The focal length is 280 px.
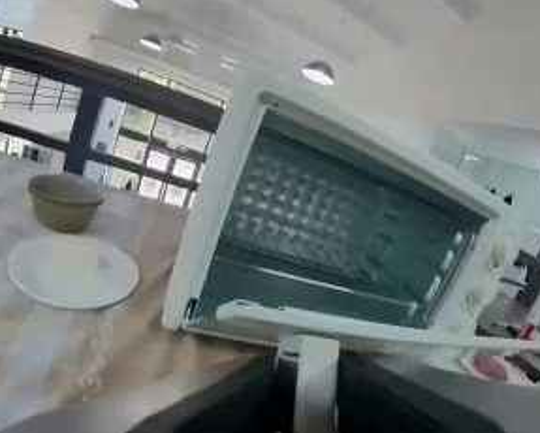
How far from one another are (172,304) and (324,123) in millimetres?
211

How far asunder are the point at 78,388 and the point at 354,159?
0.316 m

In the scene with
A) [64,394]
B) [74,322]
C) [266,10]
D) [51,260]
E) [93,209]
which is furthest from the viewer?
[266,10]

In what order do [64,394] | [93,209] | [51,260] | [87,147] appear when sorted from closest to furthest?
[64,394] → [51,260] → [93,209] → [87,147]

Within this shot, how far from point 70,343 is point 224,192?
18.9 cm

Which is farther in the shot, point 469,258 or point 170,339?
point 469,258

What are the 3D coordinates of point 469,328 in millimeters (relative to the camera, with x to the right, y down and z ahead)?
(281, 163, 334)

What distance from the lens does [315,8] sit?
159.89 inches

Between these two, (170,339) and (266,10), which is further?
(266,10)

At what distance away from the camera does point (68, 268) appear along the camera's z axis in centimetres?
29.5

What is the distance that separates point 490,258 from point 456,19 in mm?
4419

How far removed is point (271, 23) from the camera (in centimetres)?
485.0

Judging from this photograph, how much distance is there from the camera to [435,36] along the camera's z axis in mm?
3525

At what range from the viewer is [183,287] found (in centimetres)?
25.1

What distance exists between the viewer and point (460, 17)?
9.351 ft

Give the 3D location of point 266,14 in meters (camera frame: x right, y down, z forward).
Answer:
(-0.136, -3.823, 4.684)

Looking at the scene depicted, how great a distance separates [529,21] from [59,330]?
14.975 ft

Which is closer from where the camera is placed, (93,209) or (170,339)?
(170,339)

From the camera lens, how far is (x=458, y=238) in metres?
0.338

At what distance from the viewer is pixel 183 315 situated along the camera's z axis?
26.2 centimetres

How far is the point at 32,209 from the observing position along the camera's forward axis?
375mm

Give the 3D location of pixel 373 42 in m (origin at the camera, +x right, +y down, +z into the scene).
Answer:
(1.799, -3.125, 4.363)

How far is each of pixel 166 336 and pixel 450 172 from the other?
33.6 centimetres
